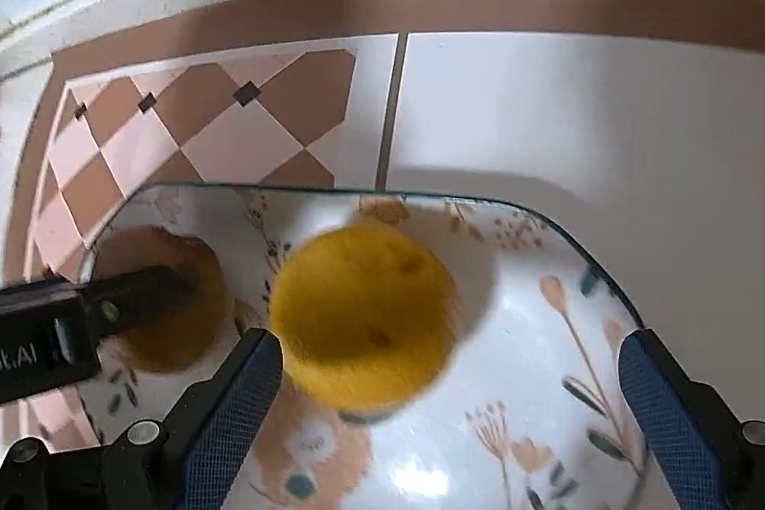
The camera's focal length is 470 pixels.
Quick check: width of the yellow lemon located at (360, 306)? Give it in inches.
For the yellow lemon located at (360, 306), the width is 2.2 in.
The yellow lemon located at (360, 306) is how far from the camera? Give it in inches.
Looking through the camera, the yellow lemon located at (360, 306) is about 5.1 in away.
